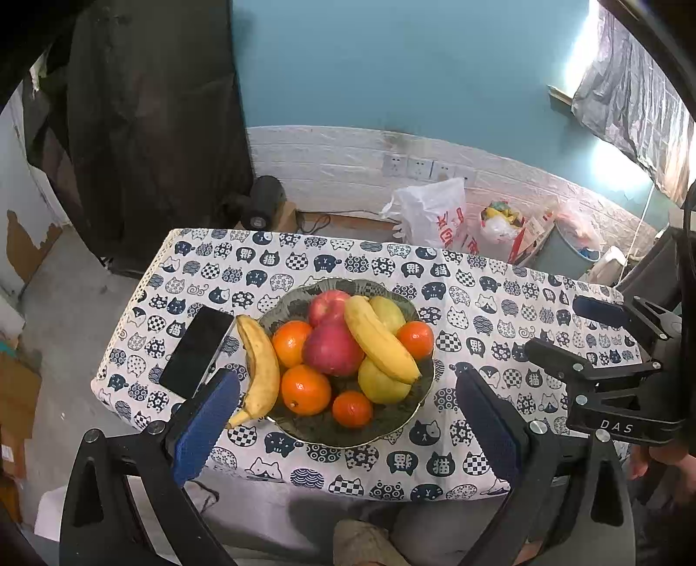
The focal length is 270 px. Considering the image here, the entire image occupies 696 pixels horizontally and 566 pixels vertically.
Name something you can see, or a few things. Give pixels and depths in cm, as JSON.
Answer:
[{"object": "bowl", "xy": [391, 429], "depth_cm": 26.5}]

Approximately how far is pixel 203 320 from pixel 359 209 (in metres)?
0.780

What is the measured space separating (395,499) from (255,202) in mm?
888

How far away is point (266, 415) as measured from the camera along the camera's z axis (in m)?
0.275

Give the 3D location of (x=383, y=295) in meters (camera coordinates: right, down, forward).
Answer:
(0.054, 0.002, 0.382)

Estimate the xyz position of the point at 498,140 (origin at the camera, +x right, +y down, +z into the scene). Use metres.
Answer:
(0.504, -0.506, 0.670)

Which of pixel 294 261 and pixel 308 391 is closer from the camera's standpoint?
pixel 308 391

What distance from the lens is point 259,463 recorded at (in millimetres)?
264

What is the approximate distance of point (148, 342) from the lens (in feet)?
1.175

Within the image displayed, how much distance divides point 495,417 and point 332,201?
1.022 meters

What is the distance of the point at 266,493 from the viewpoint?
643 mm

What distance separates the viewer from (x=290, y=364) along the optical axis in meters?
0.325

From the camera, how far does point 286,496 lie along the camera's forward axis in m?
0.645

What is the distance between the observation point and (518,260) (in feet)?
2.880

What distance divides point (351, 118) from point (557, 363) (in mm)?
864

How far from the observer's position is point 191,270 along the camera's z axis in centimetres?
45.8

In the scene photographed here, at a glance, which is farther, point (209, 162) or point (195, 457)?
point (209, 162)

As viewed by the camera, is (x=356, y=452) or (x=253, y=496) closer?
(x=356, y=452)
